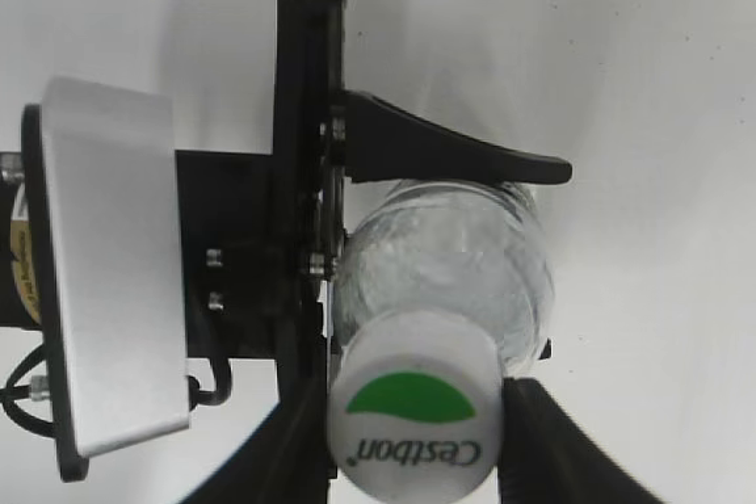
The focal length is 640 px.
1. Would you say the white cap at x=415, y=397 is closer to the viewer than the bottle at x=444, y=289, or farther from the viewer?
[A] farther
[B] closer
B
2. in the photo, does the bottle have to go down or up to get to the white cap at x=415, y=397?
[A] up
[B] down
B
